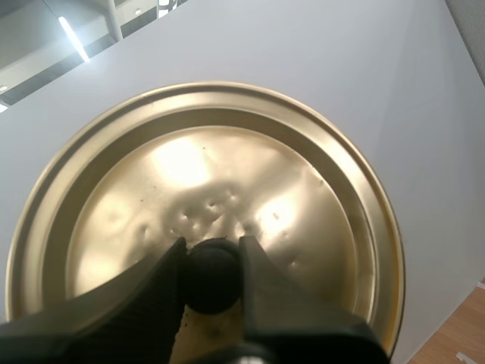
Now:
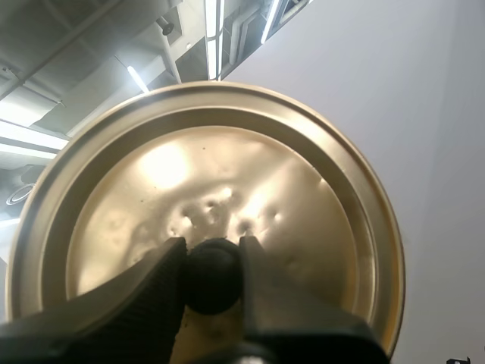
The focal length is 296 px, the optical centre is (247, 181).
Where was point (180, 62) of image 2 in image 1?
[126, 27]
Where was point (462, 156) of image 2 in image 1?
[403, 153]
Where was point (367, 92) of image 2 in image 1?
[320, 70]
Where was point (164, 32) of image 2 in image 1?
out of view
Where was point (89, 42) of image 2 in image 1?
out of view
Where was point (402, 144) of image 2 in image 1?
[348, 132]
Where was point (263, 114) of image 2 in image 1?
moved
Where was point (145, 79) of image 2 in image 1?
[82, 39]
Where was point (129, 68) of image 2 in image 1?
[62, 20]
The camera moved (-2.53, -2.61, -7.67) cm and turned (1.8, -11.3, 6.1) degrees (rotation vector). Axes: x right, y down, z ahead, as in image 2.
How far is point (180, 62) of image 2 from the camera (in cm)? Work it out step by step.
In image 1: (126, 27)
Lens distortion: small
With the camera's turn undone = (126, 27) rotated by (-1.8, 11.3, -6.1) degrees = (177, 57)
Disparity in y = 57 - 62 = -5 px, too small to triangulate
Depth ≈ 379.1 cm
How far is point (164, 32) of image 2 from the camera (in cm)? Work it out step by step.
In image 1: out of view, so can't triangulate
Depth ≈ 304.3 cm
